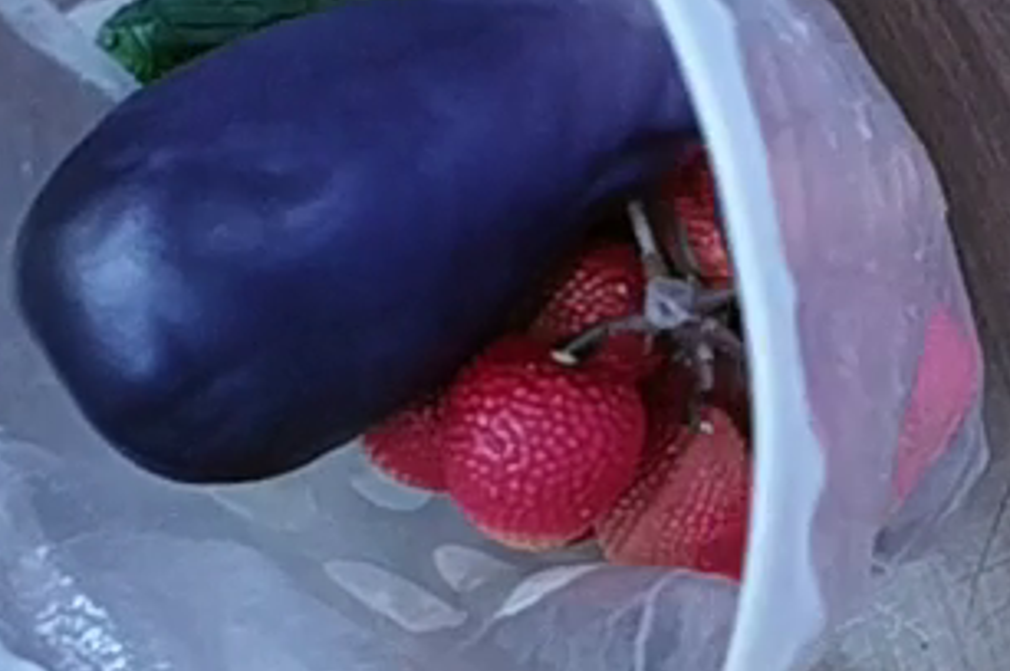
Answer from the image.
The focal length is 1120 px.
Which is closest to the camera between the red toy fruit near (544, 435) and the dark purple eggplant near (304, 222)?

dark purple eggplant

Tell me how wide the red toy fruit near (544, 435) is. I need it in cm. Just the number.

3.5

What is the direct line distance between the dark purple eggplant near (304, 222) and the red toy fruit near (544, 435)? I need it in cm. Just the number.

5.9

